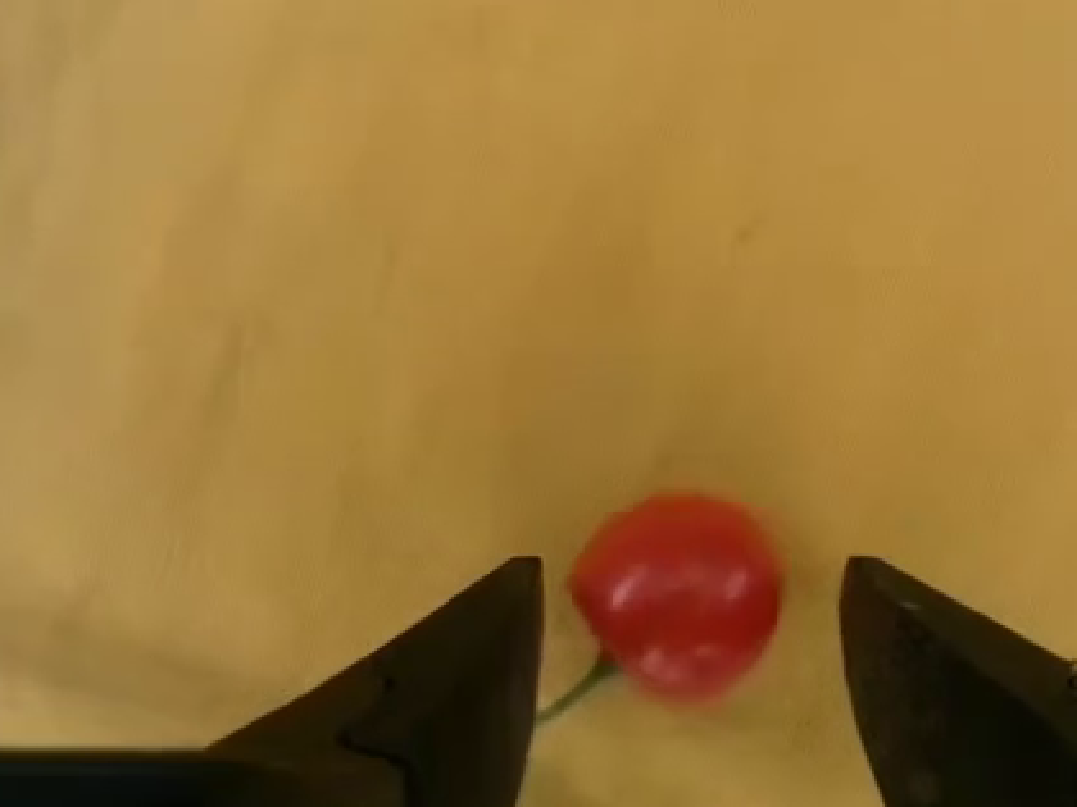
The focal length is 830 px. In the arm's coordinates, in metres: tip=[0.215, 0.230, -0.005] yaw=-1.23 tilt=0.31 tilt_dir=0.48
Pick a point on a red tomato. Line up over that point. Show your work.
Red tomato: pixel (678, 577)
Spot straight below the gripper: (697, 595)
Gap right in the picture: about -0.002 m
Gap up in the picture: about 0.005 m
Picture right, in the arm's axes = (cos(yaw), sin(yaw)) = (cos(-1.23), sin(-1.23)) = (0.334, -0.942)
Picture up, in the arm's axes = (-sin(yaw), cos(yaw)) = (0.942, 0.334)
Move = gap right * picture right + gap up * picture up = -0.002 * (0.334, -0.942) + 0.005 * (0.942, 0.334) = (0.004, 0.004) m
Goal = tip + move = (0.215, 0.230) + (0.004, 0.004) = (0.219, 0.234) m
Length of the move = sqrt(0.004^2 + 0.004^2) = 0.006 m
Lined up before the move (within 0.02 m)? 0.006 < 0.02, so yes
